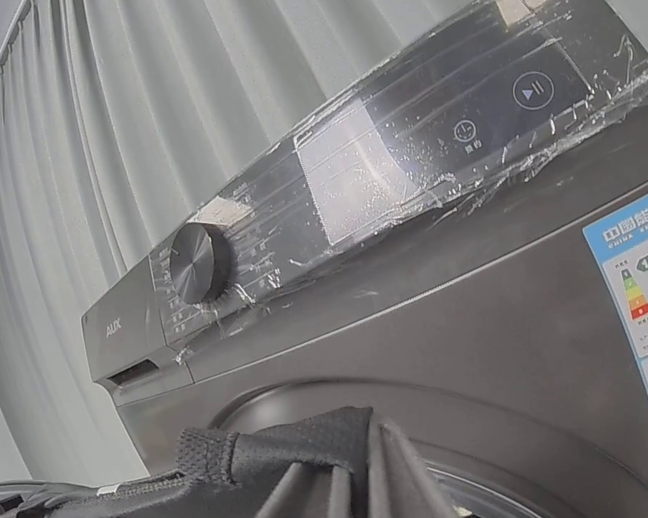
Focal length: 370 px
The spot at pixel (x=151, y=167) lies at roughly 1086 millimetres from the camera.
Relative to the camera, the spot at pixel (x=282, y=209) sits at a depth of 232 millimetres.
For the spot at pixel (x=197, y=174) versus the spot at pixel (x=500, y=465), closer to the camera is the spot at pixel (x=500, y=465).
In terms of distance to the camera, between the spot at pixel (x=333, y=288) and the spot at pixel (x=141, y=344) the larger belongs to the spot at pixel (x=141, y=344).
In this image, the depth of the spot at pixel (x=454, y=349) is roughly 194 millimetres.
